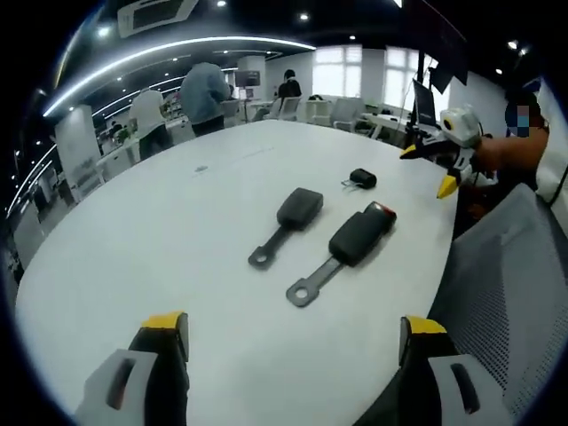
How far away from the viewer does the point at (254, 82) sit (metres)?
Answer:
2.661 m
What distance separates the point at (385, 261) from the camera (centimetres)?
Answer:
22.7 cm
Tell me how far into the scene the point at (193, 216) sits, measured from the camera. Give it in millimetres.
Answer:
288 mm
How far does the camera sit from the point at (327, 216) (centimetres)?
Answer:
29.5 cm
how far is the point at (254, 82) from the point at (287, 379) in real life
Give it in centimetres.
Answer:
382.3 cm
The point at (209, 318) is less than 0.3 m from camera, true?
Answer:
yes
